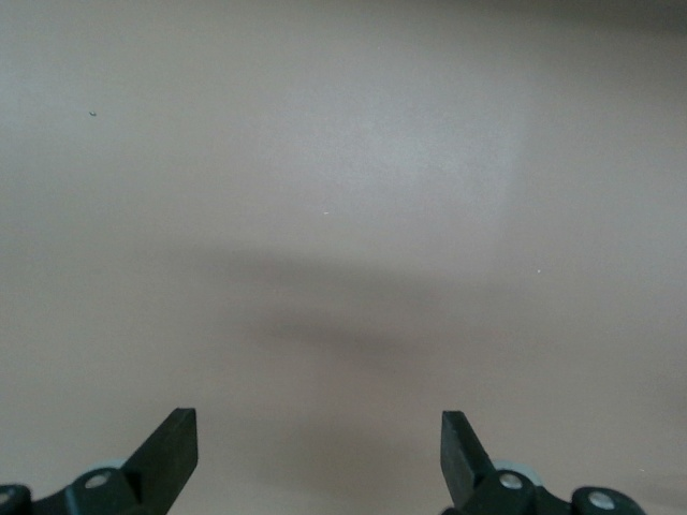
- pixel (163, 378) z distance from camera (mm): 555
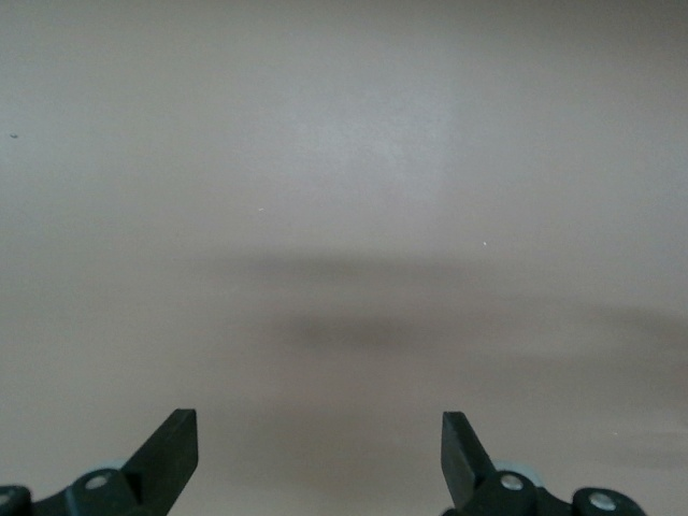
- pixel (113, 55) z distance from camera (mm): 477
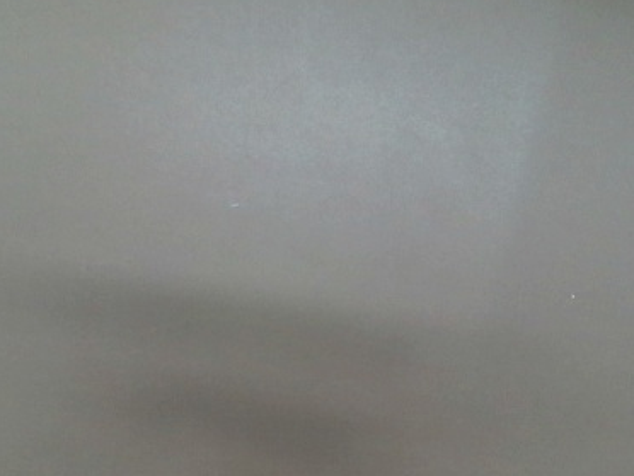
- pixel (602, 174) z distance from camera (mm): 521
